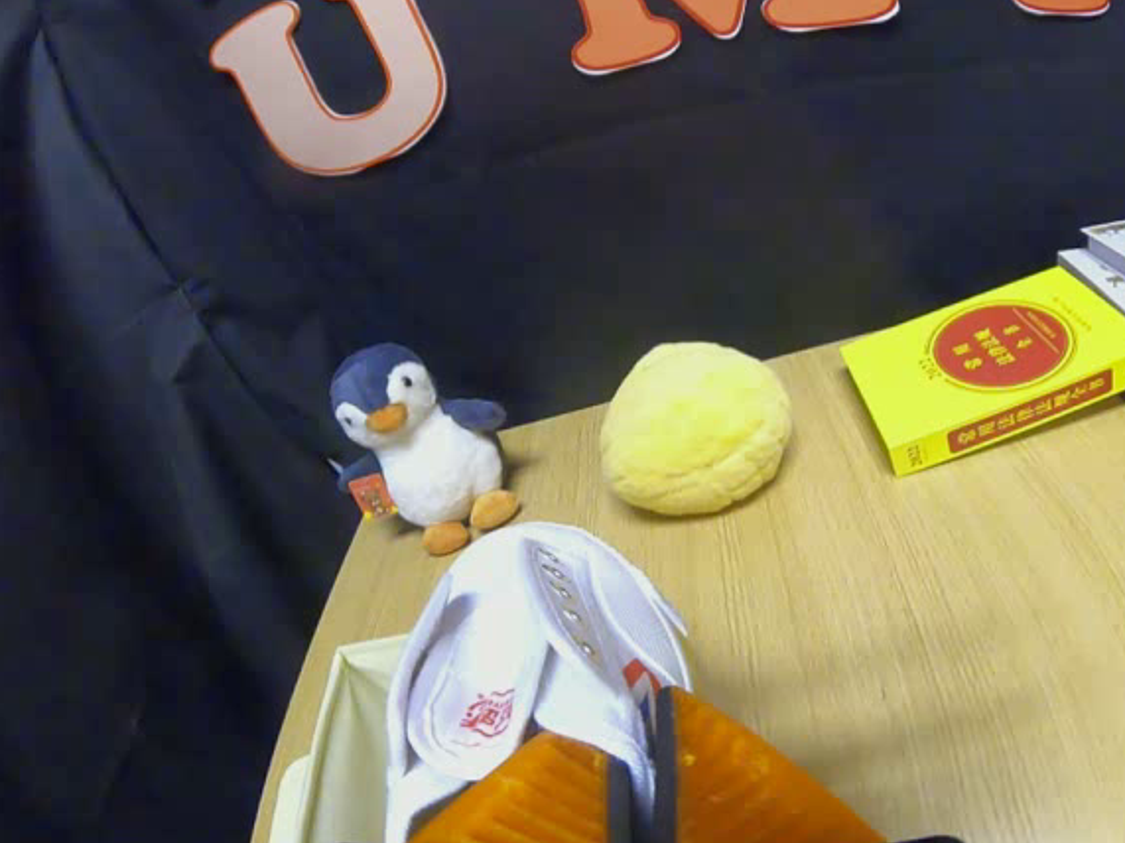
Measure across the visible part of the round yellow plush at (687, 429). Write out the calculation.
Physical size ≈ 15.0 cm
Edge pixels: (603, 429), (789, 429)
Apparent size = 789 - 603 = 186 px
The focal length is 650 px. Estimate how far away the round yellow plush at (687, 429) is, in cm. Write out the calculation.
Distance from the camera = focal length · physical size / apparent size = 650 · 15.0 / 186 = 52.4 cm
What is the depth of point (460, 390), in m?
0.87
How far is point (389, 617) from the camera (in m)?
0.55
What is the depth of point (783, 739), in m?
0.36
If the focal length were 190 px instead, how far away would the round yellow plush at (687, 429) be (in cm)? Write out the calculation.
Distance from the camera = focal length · physical size / apparent size = 190 · 15.0 / 186 = 15.3 cm
